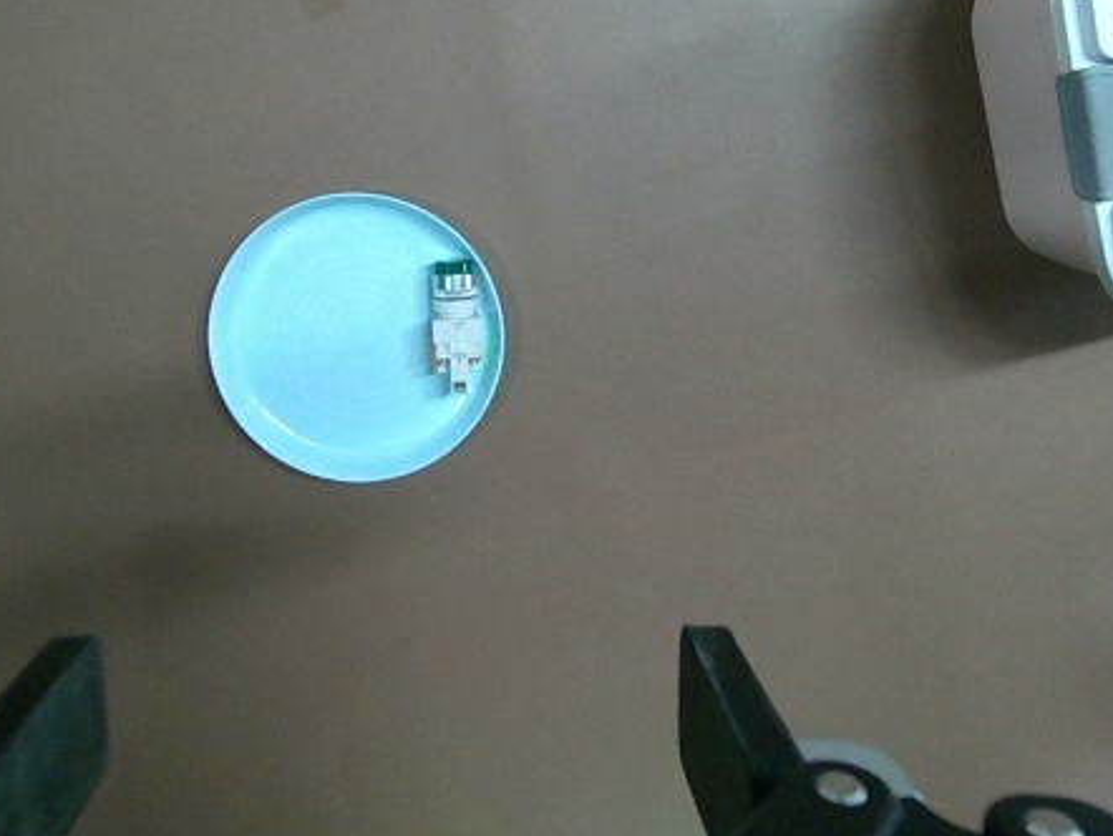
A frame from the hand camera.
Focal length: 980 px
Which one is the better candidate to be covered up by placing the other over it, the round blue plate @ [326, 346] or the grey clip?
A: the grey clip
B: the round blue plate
A

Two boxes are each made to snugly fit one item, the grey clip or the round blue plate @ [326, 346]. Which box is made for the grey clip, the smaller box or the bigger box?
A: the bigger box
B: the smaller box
B

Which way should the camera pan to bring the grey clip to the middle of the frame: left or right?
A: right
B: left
A

